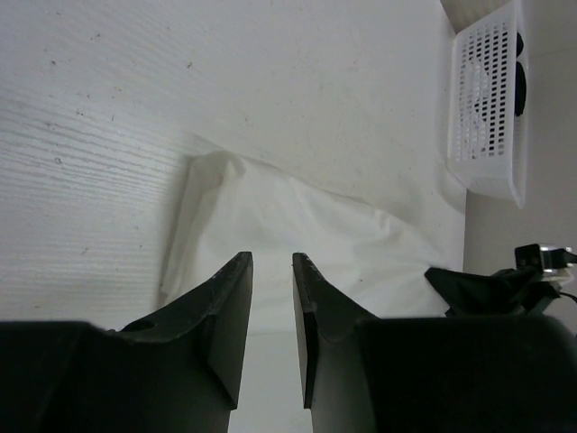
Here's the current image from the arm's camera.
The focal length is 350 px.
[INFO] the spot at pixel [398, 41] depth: 18.3 inches
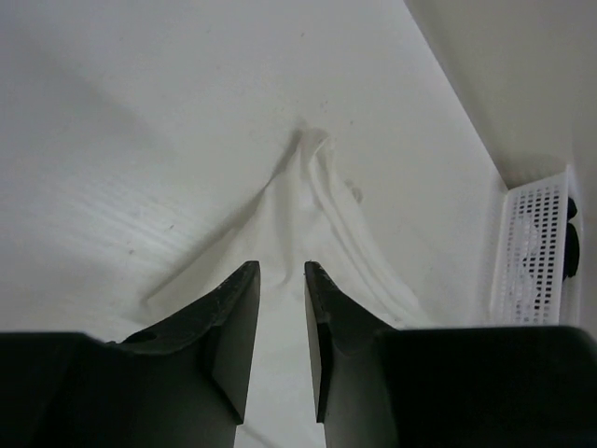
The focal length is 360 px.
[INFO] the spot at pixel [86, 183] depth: 7.5 inches
